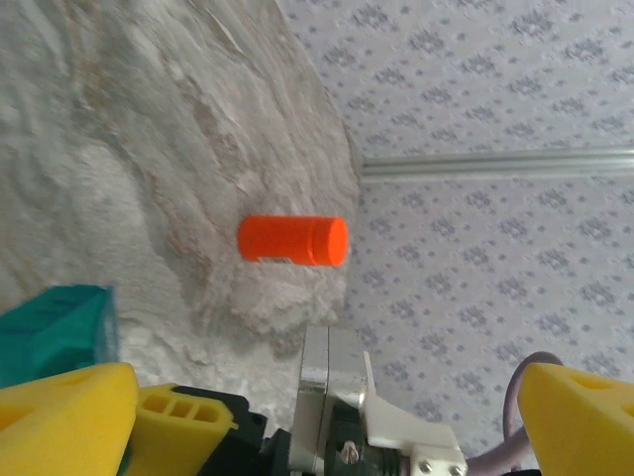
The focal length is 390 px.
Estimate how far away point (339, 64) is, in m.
0.602
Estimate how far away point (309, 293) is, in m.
0.595
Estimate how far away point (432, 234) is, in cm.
78.4
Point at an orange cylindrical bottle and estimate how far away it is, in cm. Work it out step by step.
Pixel: (298, 240)
Endpoints: (238, 238), (346, 242)
Apparent span = √((346 - 238)² + (242 - 238)²) = 108 px
Physical span ≈ 11.7 cm
Depth = focal length · physical span / apparent span = 390 · 11.7 / 108 = 42.2 cm
